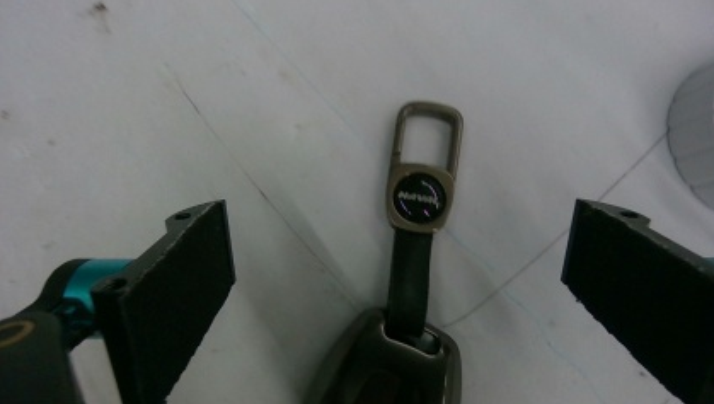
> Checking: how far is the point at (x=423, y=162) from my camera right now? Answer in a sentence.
The depth of the point at (x=423, y=162) is 120 mm.
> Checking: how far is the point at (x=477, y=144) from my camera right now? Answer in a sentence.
The distance between the lens and the point at (x=477, y=144) is 122 mm.
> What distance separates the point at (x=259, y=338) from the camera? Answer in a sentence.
Judging by eye, the point at (x=259, y=338) is 113 mm from the camera.
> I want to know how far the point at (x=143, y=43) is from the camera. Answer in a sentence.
Looking through the camera, the point at (x=143, y=43) is about 130 mm away.
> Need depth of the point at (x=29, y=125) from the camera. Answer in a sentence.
The camera is separated from the point at (x=29, y=125) by 127 mm.
